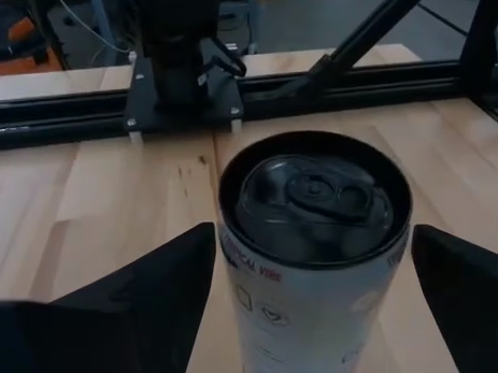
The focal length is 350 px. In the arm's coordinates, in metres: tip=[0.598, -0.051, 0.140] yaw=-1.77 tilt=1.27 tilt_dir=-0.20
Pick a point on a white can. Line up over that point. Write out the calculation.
White can: at (315, 254)
Going straight down, the gripper lands at: (323, 243)
Offset right in the picture ≈ -0.004 m
Offset up in the picture ≈ -0.019 m
Picture right, in the arm's axes = (cos(yaw), sin(yaw)) = (cos(-1.77), sin(-1.77)) = (-0.198, -0.980)
Picture up, in the arm's axes = (-sin(yaw), cos(yaw)) = (0.980, -0.198)
Move = offset right × picture right + offset up × picture up = -0.004 × (-0.198, -0.980) + (-0.019) × (0.980, -0.198) = (-0.018, 0.008) m
Goal = tip + move = (0.598, -0.051) + (-0.018, 0.008) = (0.580, -0.043) m
Distance to move = √((-0.018)² + 0.008²) = 0.01970 m
Already lined up (within 0.02 m)? 0.01970 < 0.02, so yes
